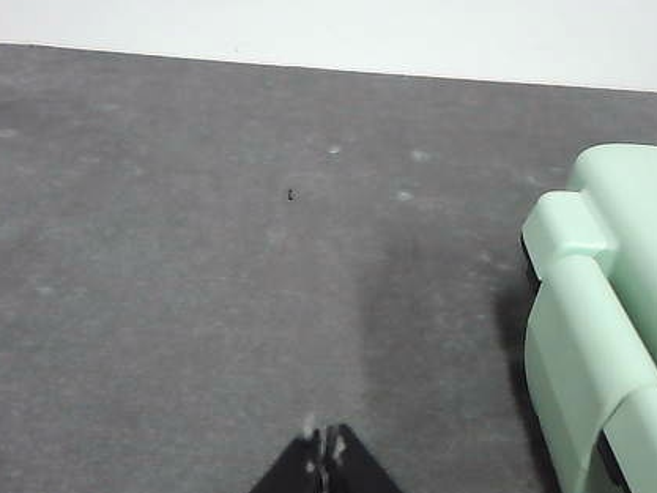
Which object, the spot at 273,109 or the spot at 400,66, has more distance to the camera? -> The spot at 400,66.
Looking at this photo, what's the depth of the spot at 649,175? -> 30.4 centimeters.
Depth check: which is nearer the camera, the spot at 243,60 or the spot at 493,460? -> The spot at 493,460.
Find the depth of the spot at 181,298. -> 35.4 centimeters.
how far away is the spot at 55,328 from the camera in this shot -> 32.7 centimeters.
